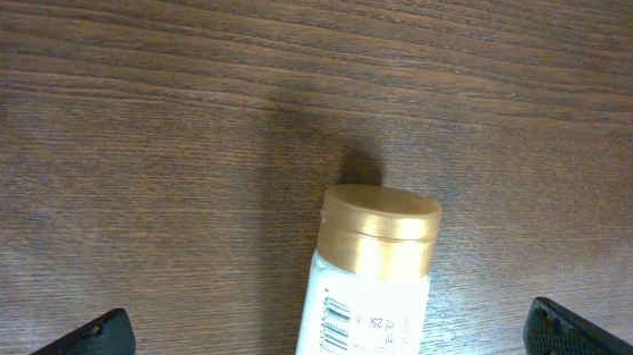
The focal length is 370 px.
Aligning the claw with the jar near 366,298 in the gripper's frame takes 1.8cm right and 2.3cm down.
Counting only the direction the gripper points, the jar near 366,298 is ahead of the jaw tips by 3.8cm.
